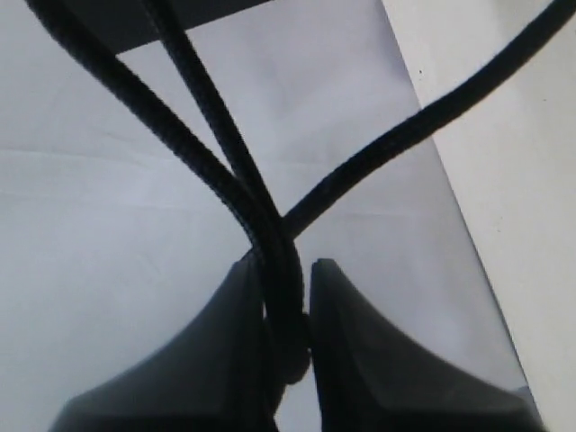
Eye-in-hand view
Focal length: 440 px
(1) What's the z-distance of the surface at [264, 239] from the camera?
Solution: ~0.113 m
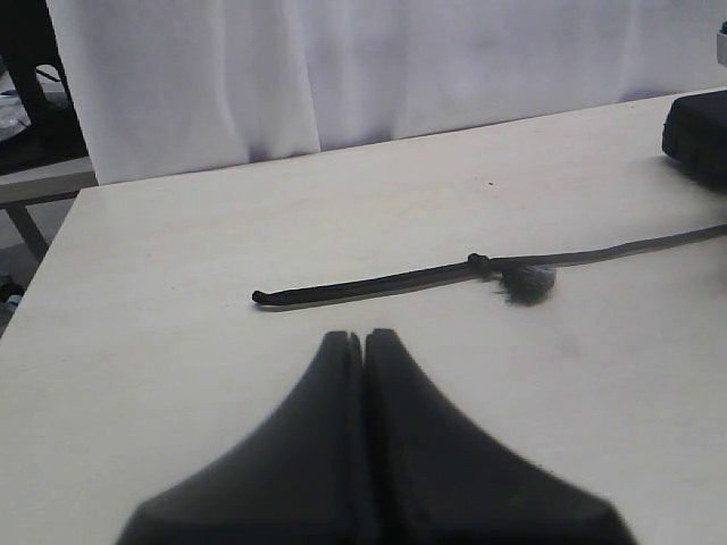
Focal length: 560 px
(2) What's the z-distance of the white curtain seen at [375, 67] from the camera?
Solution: ~0.641 m
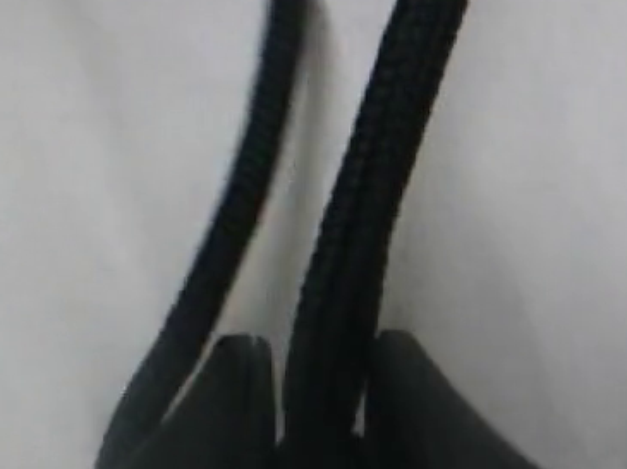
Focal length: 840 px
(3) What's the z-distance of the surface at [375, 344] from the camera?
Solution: ~0.111 m
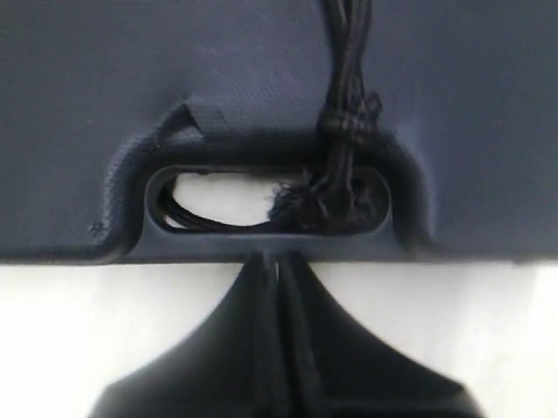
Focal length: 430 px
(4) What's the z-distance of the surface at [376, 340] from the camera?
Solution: ~0.072 m
